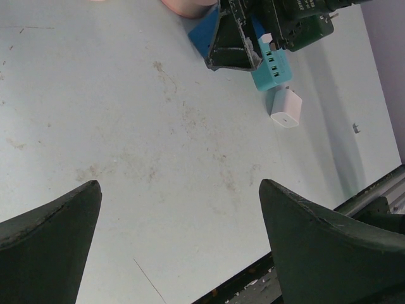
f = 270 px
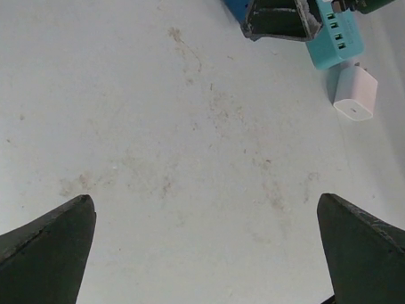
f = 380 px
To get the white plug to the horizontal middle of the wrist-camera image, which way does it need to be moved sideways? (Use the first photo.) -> left
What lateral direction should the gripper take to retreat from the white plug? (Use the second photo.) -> left
